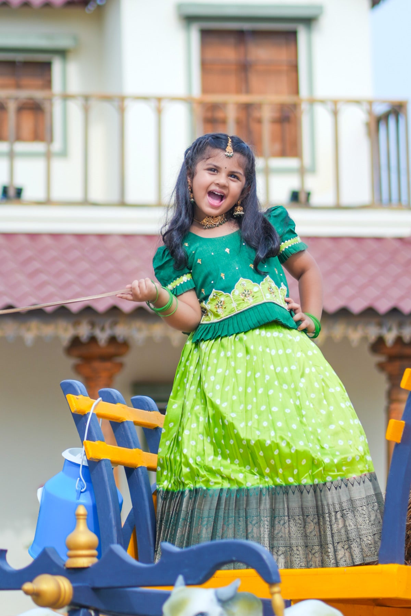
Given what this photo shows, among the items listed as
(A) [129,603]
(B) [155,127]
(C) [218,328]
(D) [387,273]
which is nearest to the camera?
(A) [129,603]

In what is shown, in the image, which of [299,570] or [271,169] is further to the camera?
[271,169]

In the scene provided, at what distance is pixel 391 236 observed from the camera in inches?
586

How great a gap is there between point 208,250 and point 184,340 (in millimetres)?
9120

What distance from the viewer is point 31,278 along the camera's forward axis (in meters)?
12.8

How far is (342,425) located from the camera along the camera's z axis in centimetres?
501

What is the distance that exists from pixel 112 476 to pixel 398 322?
28.1 ft

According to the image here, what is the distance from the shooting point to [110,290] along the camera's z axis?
12.6 m

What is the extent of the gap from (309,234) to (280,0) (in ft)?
13.2

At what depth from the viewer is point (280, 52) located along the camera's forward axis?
17955 mm

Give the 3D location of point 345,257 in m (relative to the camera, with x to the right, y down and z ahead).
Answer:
(1.15, -0.41, 14.01)

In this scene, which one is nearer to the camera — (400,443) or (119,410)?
(400,443)

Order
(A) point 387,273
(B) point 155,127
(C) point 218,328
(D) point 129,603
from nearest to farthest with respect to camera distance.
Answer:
1. (D) point 129,603
2. (C) point 218,328
3. (A) point 387,273
4. (B) point 155,127

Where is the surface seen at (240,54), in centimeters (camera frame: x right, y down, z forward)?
(37, -267, 1796)

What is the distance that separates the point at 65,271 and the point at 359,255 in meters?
2.58

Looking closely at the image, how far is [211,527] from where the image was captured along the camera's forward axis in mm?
4792

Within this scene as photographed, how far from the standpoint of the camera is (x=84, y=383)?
1389cm

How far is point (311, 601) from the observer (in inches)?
159

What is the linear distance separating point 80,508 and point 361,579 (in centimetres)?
74

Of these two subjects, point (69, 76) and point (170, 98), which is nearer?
point (170, 98)

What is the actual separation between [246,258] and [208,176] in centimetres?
29

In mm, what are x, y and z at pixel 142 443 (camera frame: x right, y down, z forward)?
(-585, 1265, 15872)

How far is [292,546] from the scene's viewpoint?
4.68 meters
